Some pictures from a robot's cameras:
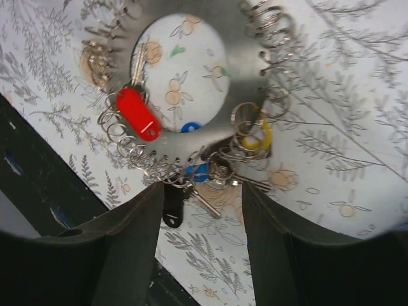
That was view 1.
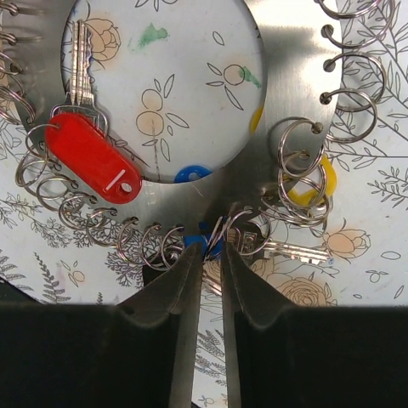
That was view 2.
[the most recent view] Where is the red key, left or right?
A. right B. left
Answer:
B.
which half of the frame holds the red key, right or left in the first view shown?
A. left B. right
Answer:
A.
